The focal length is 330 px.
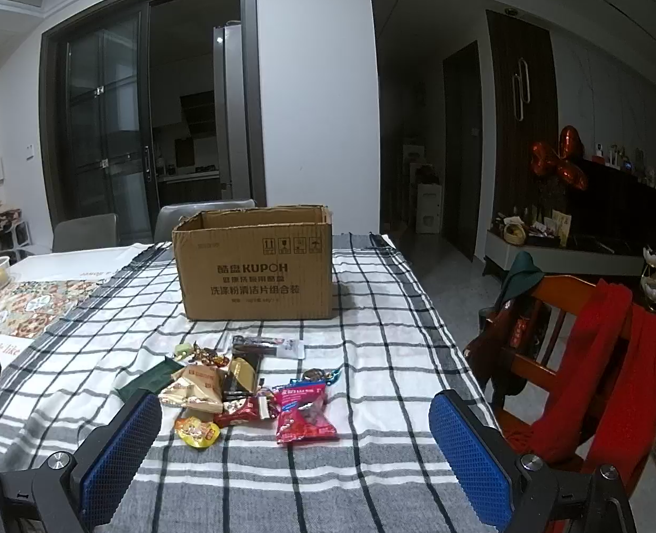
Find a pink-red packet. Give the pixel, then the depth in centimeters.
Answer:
(304, 411), 29.4 centimeters

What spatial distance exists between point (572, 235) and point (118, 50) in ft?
11.798

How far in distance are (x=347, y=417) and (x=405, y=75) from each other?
4.242 meters

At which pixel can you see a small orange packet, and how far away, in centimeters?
[197,430], 26.2 centimeters

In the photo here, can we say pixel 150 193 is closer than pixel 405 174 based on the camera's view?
Yes

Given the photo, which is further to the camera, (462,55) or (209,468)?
(462,55)

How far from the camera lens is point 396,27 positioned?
107.06 inches

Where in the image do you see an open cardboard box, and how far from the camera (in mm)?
(254, 263), 456 mm

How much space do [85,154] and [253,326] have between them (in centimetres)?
204.0

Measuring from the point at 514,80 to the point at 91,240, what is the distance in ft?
9.612

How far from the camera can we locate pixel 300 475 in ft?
0.787

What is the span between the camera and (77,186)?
1.692 m

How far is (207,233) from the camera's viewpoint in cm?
43.6

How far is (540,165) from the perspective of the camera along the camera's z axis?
2158 mm

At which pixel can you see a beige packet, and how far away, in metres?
[196,386], 0.295 metres

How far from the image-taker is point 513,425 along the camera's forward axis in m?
0.541

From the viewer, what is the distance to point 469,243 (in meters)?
2.997

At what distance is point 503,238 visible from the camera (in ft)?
7.318

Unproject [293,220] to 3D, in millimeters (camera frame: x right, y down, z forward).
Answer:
(-61, -84, 582)

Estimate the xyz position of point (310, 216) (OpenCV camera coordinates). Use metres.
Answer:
(-0.030, -0.090, 0.581)

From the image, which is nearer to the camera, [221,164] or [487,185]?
[221,164]
